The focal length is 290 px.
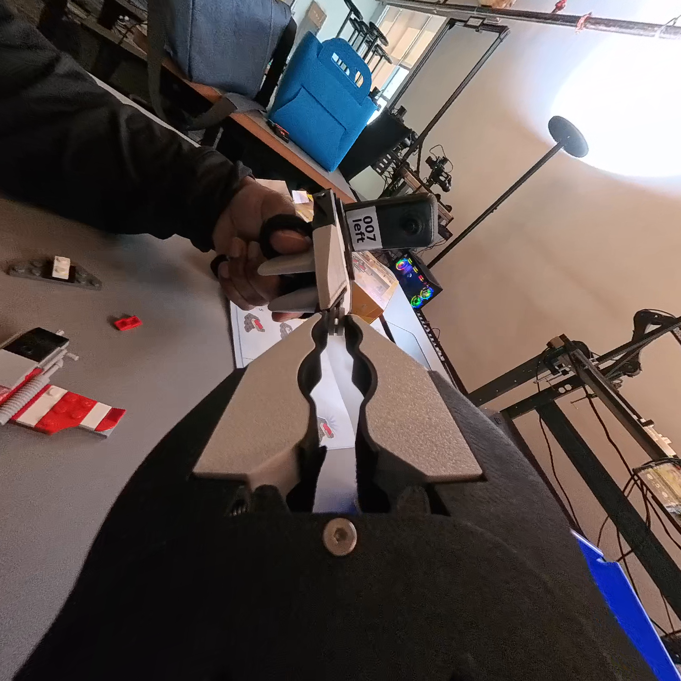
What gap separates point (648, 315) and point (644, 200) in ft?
4.429

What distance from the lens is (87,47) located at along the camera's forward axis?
973 mm

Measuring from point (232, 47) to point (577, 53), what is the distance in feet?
11.983

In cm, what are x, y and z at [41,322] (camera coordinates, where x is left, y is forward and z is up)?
(19.7, 18.9, 1.2)

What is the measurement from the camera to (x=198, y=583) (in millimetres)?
45

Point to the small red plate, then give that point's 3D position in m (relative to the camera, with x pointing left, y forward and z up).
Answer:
(127,321), at (0.165, 0.221, 0.014)

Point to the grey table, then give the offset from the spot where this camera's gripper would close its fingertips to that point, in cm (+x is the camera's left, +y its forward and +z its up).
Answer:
(154,368), offset (14.0, 6.5, -3.6)

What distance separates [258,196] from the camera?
0.795 ft

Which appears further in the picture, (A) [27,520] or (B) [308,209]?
(B) [308,209]

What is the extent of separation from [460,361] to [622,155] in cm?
202.4

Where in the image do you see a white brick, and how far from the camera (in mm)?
[55, 271], 204 mm

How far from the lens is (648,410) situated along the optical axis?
5.918 ft

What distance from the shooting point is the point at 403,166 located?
8.087ft

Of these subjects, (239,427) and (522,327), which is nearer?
(239,427)

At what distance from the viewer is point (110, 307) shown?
225 mm

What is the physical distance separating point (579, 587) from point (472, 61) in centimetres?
502.0

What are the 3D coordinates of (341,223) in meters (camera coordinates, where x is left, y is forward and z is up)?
(-0.001, 0.231, 0.095)

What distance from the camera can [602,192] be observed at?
7.442 ft

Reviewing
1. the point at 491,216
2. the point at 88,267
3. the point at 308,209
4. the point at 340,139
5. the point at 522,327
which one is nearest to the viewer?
the point at 88,267

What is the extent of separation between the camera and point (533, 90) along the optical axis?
2.918m

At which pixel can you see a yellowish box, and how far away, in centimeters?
(372, 294), 47.9 centimeters
